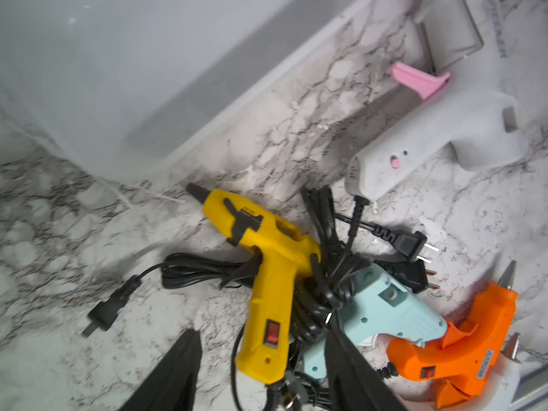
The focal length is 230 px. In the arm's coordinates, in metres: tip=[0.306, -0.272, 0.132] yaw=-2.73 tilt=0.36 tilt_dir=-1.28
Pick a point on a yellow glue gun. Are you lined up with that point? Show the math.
Yellow glue gun: at (252, 227)
Going straight down, the gripper lands at: (252, 265)
Offset right in the picture: about 0.000 m
Offset up in the picture: about 0.028 m
Picture right, in the arm's axes = (cos(yaw), sin(yaw)) = (cos(-2.73), sin(-2.73)) = (-0.916, -0.400)
Picture up, in the arm's axes = (-sin(yaw), cos(yaw)) = (0.400, -0.916)
Move = offset right * picture right + offset up * picture up = 0.000 * (-0.916, -0.400) + 0.028 * (0.400, -0.916) = (0.011, -0.026) m
Goal = tip + move = (0.306, -0.272) + (0.011, -0.026) = (0.317, -0.298) m
Distance to move = sqrt(0.011^2 + (-0.026)^2) = 0.028 m
Lined up (within 0.02 m)? 0.028 >= 0.02, so no
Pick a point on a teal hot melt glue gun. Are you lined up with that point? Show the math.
Teal hot melt glue gun: at (384, 309)
Going straight down, the gripper lands at: (252, 265)
Offset right in the picture: about 0.110 m
Offset up in the picture: about -0.039 m
Picture right, in the arm's axes = (cos(yaw), sin(yaw)) = (cos(-2.73), sin(-2.73)) = (-0.916, -0.400)
Picture up, in the arm's axes = (-sin(yaw), cos(yaw)) = (0.400, -0.916)
Move = offset right * picture right + offset up * picture up = 0.110 * (-0.916, -0.400) + (-0.039) * (0.400, -0.916) = (-0.116, -0.008) m
Goal = tip + move = (0.306, -0.272) + (-0.116, -0.008) = (0.190, -0.280) m
Distance to move = sqrt((-0.116)^2 + (-0.008)^2) = 0.116 m
Lined up (within 0.02 m)? 0.116 >= 0.02, so no
